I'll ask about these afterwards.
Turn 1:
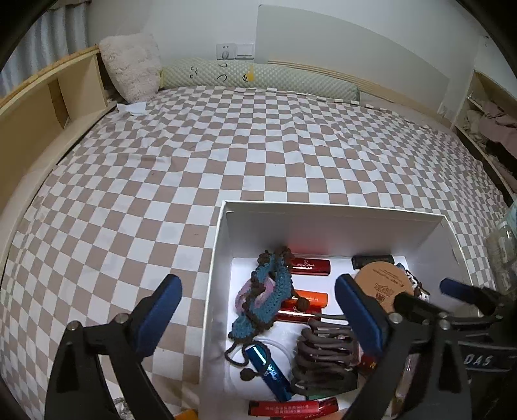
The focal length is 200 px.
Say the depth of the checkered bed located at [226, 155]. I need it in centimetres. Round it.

about 39cm

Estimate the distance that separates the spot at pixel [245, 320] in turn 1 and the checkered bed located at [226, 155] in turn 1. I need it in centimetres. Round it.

about 32cm

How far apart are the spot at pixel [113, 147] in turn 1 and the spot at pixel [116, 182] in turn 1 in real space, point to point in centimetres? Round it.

about 16cm

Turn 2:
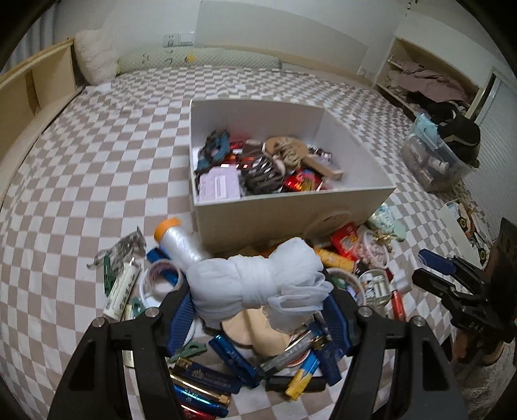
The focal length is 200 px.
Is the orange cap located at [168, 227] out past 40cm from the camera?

no

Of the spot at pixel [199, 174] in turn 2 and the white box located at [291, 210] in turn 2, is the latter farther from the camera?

no

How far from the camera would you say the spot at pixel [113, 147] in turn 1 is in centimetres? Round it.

about 39cm

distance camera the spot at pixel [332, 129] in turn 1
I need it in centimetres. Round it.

about 51cm

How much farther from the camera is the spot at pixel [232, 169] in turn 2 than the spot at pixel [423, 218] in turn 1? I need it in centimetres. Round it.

15cm

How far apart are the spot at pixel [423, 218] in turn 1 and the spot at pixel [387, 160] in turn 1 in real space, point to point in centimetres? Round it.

about 33cm

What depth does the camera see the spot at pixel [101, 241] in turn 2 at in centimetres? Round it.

about 24cm

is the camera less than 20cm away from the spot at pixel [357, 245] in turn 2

no

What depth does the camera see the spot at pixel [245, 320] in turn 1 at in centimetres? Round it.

about 20cm

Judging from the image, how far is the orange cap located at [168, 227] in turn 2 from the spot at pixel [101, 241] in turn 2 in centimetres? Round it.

about 13cm

